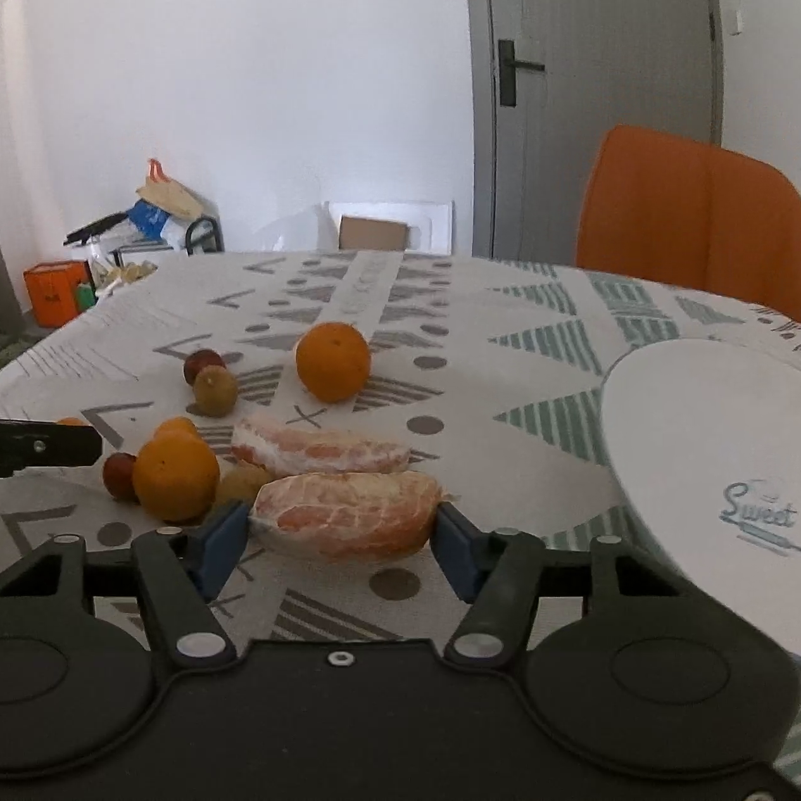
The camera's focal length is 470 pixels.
the large orange located at (332, 353) physical width	0.042 m
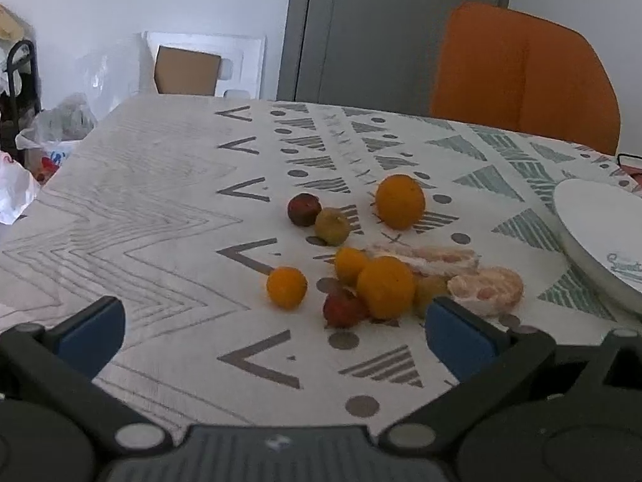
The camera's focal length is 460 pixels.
the small orange located at (286, 285) physical width	0.025 m
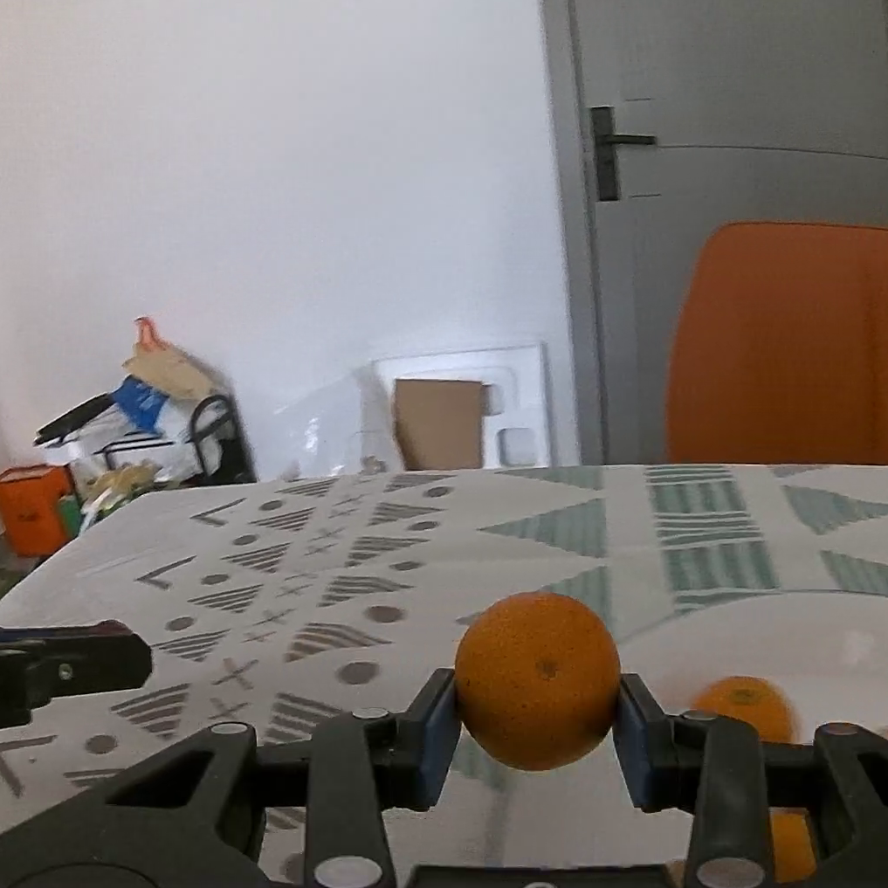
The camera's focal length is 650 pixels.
the small orange fruit located at (539, 660) physical width	0.031 m
